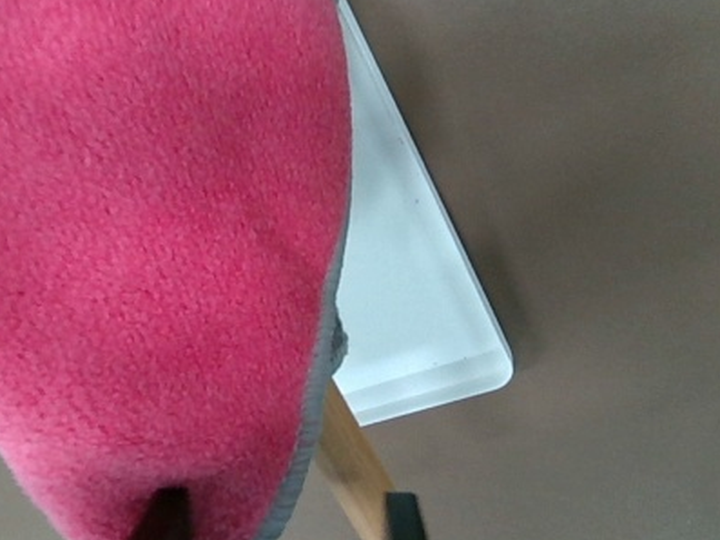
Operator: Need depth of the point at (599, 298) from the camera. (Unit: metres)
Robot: ~0.258 m
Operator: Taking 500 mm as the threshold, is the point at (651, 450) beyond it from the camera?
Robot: no
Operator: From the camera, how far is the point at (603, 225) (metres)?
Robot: ~0.246 m
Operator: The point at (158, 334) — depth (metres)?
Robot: ~0.137 m
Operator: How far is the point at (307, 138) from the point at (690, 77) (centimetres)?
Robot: ~13.4 cm
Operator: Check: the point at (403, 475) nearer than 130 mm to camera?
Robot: no
